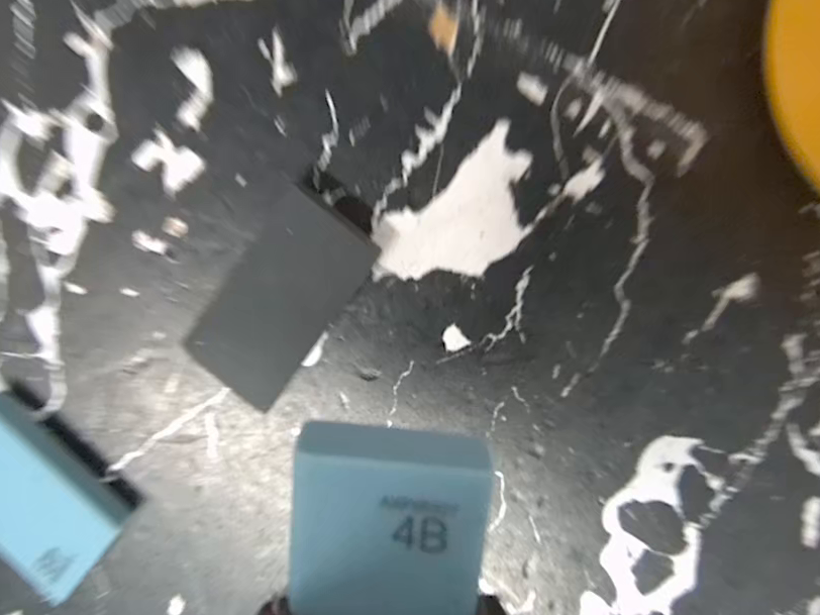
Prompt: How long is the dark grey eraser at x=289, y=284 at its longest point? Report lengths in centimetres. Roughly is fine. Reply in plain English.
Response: close to 4 cm

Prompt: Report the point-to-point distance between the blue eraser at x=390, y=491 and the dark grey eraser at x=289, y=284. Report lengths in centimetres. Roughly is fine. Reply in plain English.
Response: Around 8 cm.

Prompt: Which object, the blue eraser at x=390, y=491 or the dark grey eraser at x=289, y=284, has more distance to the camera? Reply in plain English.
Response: The dark grey eraser lies farther out.

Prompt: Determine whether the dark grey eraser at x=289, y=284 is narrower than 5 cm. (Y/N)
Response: Y.

